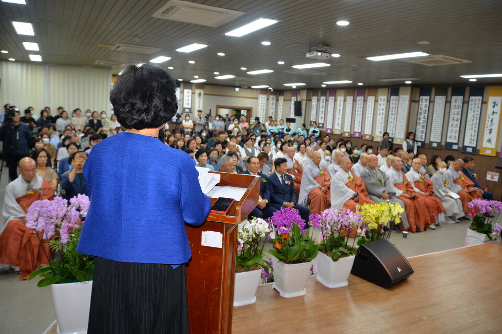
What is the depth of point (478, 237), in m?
4.492
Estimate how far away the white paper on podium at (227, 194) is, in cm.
178.0
